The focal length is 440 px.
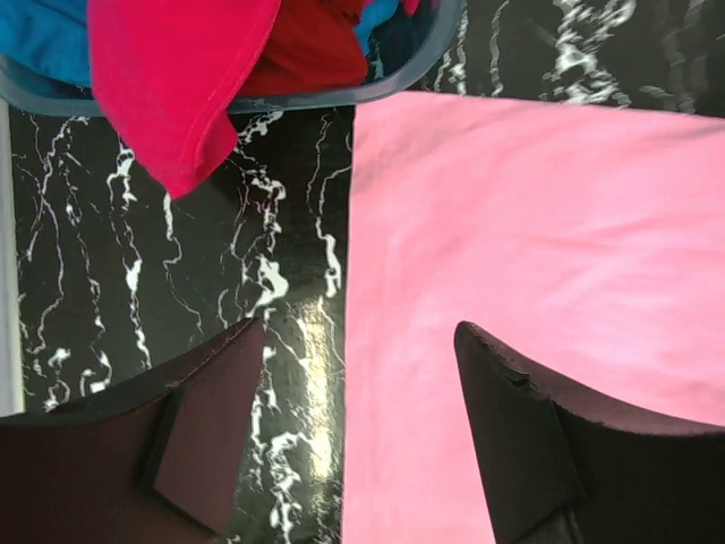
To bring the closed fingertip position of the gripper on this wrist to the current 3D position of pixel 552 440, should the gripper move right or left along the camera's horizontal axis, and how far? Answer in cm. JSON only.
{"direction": "right", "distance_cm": 3.4}

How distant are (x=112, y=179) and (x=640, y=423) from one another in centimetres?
42.9

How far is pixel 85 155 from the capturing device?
38.8 cm

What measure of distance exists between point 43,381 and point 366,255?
1.034ft

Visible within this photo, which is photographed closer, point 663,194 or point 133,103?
point 133,103

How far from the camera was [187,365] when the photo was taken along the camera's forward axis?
0.326 ft

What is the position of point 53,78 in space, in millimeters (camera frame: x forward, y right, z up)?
(347, -247, 157)

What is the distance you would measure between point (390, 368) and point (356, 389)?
3.4cm

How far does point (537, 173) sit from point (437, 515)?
29.5 cm

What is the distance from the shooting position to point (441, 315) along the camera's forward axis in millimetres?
365

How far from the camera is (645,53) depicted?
13.67 inches

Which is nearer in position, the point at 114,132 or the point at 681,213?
the point at 681,213

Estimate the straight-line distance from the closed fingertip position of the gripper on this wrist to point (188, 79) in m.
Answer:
0.198

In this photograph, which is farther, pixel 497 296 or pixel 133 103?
pixel 497 296

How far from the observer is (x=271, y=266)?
1.234 feet

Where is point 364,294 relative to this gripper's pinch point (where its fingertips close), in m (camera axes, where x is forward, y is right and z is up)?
(0.221, 0.002, 0.004)

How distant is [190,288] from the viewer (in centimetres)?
38.3

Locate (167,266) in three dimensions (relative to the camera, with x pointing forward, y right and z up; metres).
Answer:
(0.384, -0.172, 0.008)

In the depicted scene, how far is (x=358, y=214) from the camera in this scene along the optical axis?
14.54 inches

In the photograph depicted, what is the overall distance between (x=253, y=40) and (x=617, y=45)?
28.8cm

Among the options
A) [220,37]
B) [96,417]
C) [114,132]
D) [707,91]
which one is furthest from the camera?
[114,132]

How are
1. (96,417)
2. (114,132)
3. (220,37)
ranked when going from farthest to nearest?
(114,132), (220,37), (96,417)

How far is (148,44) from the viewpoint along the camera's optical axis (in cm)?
25.1

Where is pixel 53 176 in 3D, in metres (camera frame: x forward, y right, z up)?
(0.391, -0.278, 0.089)

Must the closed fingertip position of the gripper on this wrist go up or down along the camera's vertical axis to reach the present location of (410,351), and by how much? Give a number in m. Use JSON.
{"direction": "down", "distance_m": 0.044}

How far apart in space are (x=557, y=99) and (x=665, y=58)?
8.8 cm

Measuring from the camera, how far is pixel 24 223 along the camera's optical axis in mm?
394
